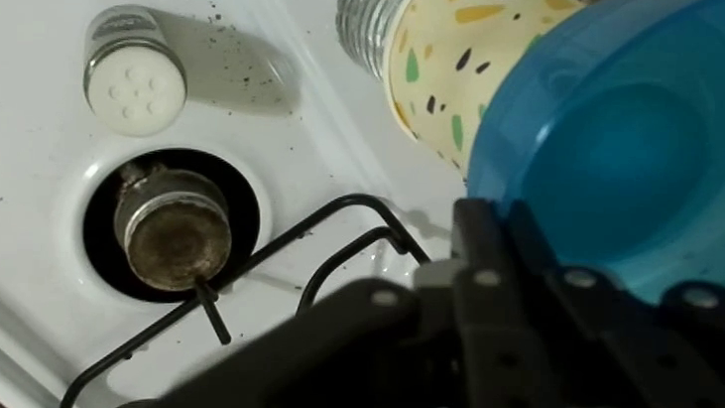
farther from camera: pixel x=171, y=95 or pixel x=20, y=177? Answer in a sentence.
Pixel x=20, y=177, it's more distant.
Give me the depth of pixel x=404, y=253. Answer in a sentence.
That's 421 millimetres.
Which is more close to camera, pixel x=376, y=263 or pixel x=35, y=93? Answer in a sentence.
Pixel x=35, y=93 is nearer the lens.
